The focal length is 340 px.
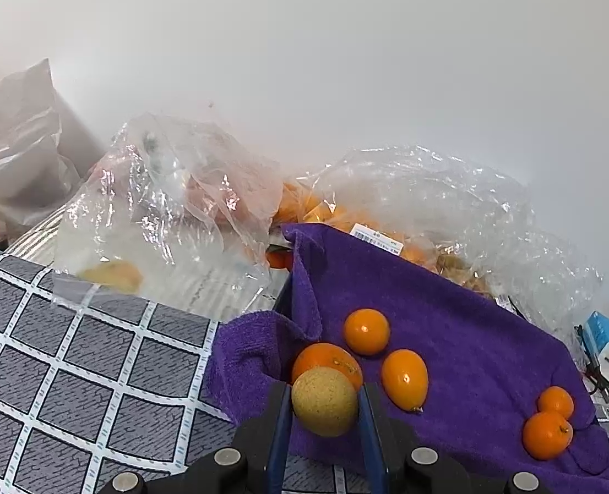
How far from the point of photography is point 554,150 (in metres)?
0.384

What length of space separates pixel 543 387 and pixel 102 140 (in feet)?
2.168

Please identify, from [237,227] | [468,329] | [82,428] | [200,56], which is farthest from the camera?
[200,56]

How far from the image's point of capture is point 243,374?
0.479ft

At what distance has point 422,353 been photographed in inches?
10.14

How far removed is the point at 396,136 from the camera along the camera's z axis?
0.410 m

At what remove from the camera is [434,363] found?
0.251 metres

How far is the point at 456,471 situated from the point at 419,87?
424mm

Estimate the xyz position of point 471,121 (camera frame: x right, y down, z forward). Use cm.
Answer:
(21.4, -17.5, 38.9)

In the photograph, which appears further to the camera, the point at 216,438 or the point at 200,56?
the point at 200,56

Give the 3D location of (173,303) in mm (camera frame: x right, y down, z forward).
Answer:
(-91, 37, 219)

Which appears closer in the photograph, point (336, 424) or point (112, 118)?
point (336, 424)

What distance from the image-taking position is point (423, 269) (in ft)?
1.064

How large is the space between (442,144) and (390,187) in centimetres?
10.6

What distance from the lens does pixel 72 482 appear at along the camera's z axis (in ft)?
0.322

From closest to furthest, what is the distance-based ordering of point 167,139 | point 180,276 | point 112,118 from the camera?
point 180,276 → point 167,139 → point 112,118

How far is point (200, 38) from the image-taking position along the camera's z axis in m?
0.367

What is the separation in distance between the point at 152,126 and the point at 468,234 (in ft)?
1.256

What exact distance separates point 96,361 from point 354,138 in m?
0.374

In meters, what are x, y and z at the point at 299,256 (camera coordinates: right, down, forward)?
(-0.003, 0.007, 0.245)

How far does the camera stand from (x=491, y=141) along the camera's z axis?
1.299 feet

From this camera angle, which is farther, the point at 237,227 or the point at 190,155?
the point at 190,155

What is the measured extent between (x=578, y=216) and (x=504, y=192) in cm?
20.5
